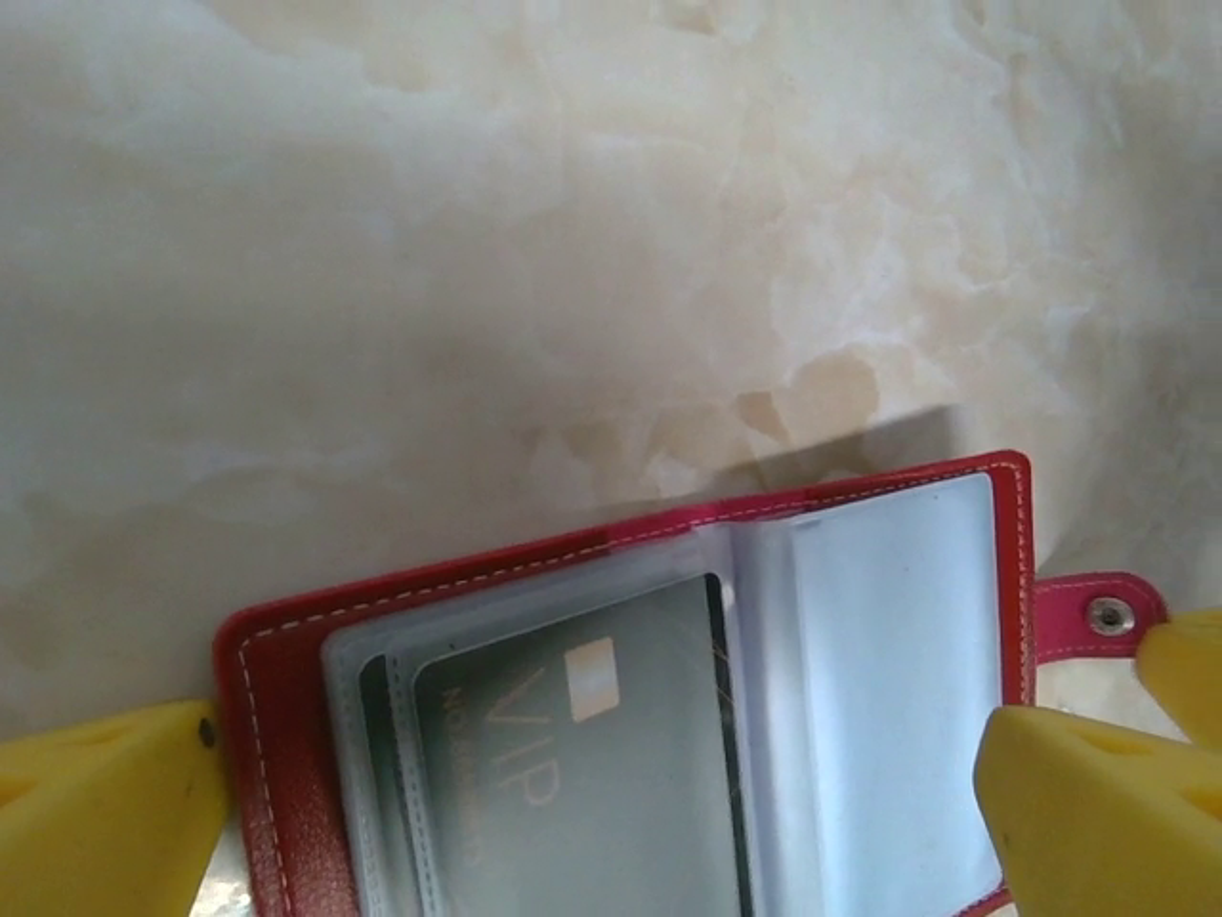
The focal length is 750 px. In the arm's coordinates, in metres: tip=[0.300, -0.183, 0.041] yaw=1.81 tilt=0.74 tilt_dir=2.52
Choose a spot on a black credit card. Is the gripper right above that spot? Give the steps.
Black credit card: at (583, 797)
Going straight down, the gripper lands at: (539, 704)
Error right in the image ≈ 0.009 m
Error up in the image ≈ -0.015 m
Image right, in the arm's axes = (cos(yaw), sin(yaw)) = (cos(1.81), sin(1.81)) = (-0.237, 0.972)
Image up, in the arm's axes = (-sin(yaw), cos(yaw)) = (-0.972, -0.237)
Move = error right · image right + error up · image up = 0.009 · (-0.237, 0.972) + (-0.015) · (-0.972, -0.237) = (0.012, 0.012) m
Target = tip + move = (0.300, -0.183) + (0.012, 0.012) = (0.312, -0.171) m
Distance to move = √(0.012² + 0.012²) = 0.017 m
Lined up (within 0.02 m)? 0.017 < 0.02, so yes
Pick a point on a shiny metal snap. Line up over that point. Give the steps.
Shiny metal snap: at (1110, 616)
Going straight down, the gripper lands at: (539, 704)
Error right in the image ≈ 0.148 m
Error up in the image ≈ -0.001 m
Image right, in the arm's axes = (cos(yaw), sin(yaw)) = (cos(1.81), sin(1.81)) = (-0.237, 0.972)
Image up, in the arm's axes = (-sin(yaw), cos(yaw)) = (-0.972, -0.237)
Move = error right · image right + error up · image up = 0.148 · (-0.237, 0.972) + (-0.001) · (-0.972, -0.237) = (-0.034, 0.144) m
Target = tip + move = (0.300, -0.183) + (-0.034, 0.144) = (0.266, -0.039) m
Distance to move = √((-0.034)² + 0.144²) = 0.148 m
Lined up before the move (within 0.02 m)? 0.148 ≥ 0.02, so no
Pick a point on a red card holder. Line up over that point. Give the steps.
Red card holder: at (1058, 619)
Going straight down, the gripper lands at: (539, 704)
Error right in the image ≈ 0.137 m
Error up in the image ≈ -0.001 m
Image right, in the arm's axes = (cos(yaw), sin(yaw)) = (cos(1.81), sin(1.81)) = (-0.237, 0.972)
Image up, in the arm's axes = (-sin(yaw), cos(yaw)) = (-0.972, -0.237)
Move = error right · image right + error up · image up = 0.137 · (-0.237, 0.972) + (-0.001) · (-0.972, -0.237) = (-0.031, 0.133) m
Target = tip + move = (0.300, -0.183) + (-0.031, 0.133) = (0.269, -0.050) m
Distance to move = √((-0.031)² + 0.133²) = 0.137 m
Lined up before the move (within 0.02 m)? 0.137 ≥ 0.02, so no
